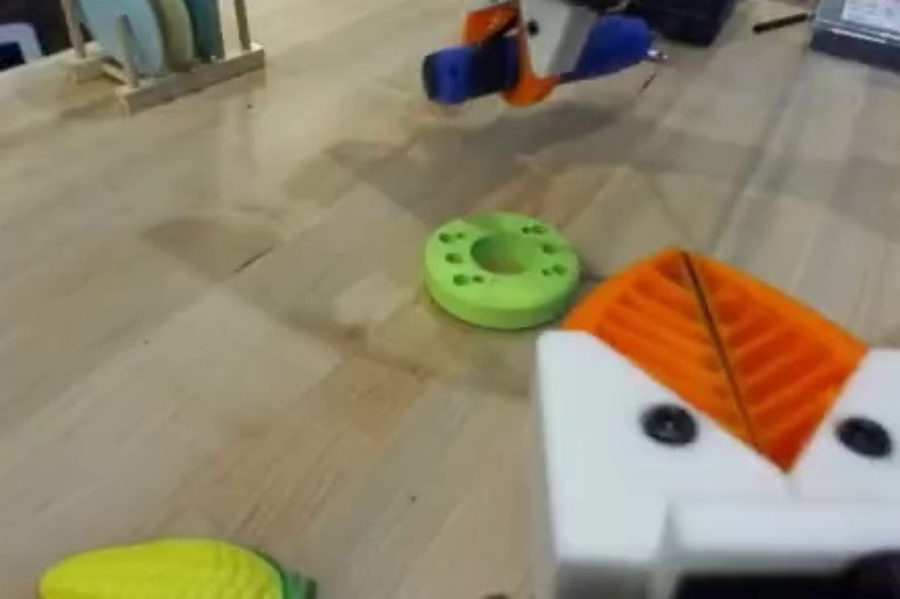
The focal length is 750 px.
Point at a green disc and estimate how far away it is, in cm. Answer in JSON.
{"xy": [499, 258], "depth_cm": 44.8}
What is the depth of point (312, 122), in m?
0.57
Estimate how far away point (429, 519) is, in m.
0.31
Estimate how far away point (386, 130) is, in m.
0.57
